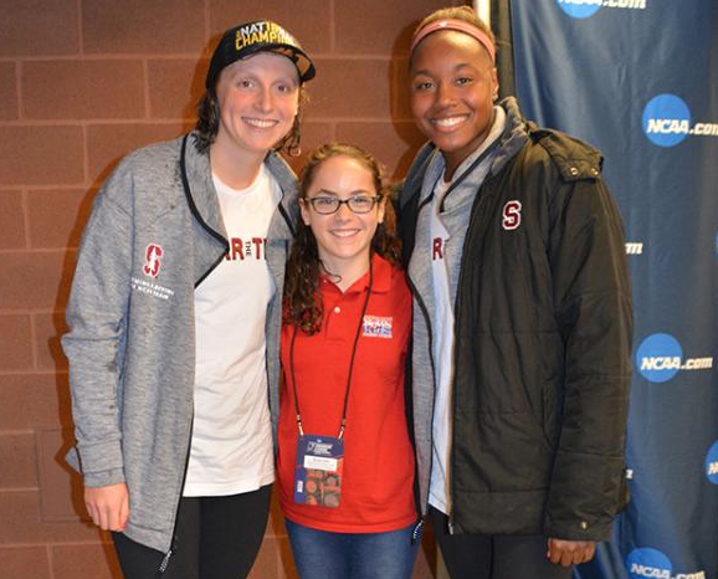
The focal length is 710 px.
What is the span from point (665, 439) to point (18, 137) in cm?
255

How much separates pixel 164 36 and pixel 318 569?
1.99 m

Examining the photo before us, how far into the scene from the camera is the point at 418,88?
65.9 inches

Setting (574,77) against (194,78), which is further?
(194,78)

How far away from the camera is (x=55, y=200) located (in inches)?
106

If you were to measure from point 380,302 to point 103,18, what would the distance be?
1.70 meters

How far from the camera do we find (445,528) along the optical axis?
1.66 m

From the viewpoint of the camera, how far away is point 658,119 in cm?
225

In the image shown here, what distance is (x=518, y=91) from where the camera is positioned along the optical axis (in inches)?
87.7

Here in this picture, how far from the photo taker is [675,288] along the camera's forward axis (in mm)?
2303

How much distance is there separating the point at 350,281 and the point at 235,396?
405mm

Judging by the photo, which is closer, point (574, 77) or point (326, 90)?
point (574, 77)

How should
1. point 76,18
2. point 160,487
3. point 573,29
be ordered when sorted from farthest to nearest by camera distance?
point 76,18 > point 573,29 > point 160,487

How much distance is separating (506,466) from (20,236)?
208 centimetres

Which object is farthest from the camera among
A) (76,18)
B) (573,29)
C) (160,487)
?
(76,18)

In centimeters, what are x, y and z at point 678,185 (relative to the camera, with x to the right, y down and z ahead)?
(103, -33, 228)

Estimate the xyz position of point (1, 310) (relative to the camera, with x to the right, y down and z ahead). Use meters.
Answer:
(-1.37, 0.08, 2.71)

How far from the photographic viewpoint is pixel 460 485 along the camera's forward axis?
1.54m

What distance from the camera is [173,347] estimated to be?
5.13 ft

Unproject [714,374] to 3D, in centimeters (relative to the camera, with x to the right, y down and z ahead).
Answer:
(118, 28, 234)

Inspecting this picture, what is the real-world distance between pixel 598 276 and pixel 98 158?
2.01m

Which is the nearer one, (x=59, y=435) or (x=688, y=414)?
(x=688, y=414)

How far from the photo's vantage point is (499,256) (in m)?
1.50
